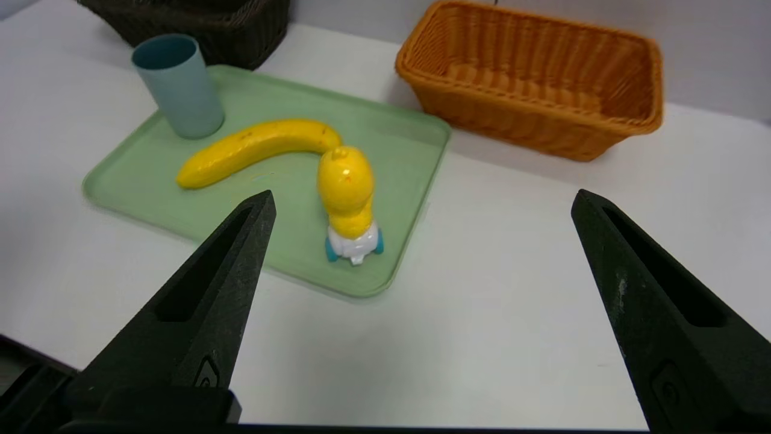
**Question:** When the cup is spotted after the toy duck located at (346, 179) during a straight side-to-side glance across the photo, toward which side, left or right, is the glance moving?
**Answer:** left

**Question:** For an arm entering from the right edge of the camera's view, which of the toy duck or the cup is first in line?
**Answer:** the toy duck

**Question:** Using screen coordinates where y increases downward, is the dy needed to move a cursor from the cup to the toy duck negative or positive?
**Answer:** positive

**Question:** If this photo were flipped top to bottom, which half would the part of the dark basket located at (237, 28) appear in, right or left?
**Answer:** left

